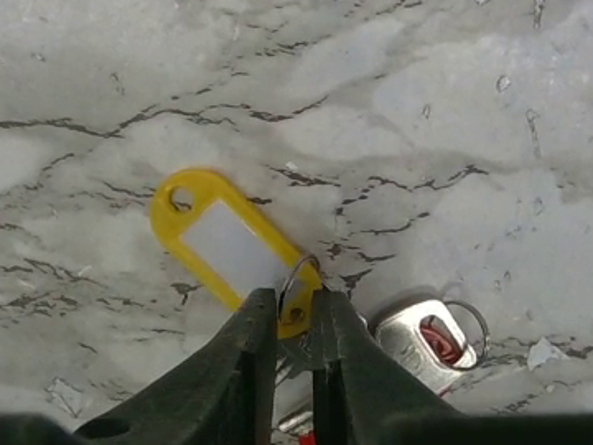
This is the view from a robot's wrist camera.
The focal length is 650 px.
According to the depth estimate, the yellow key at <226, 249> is 15.8 centimeters from the camera.
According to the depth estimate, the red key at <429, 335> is 16.0 centimeters from the camera.
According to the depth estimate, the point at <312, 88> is 15.0 centimeters from the camera.
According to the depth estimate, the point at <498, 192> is 15.4 centimeters from the camera.
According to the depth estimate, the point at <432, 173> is 15.3 centimeters from the camera.
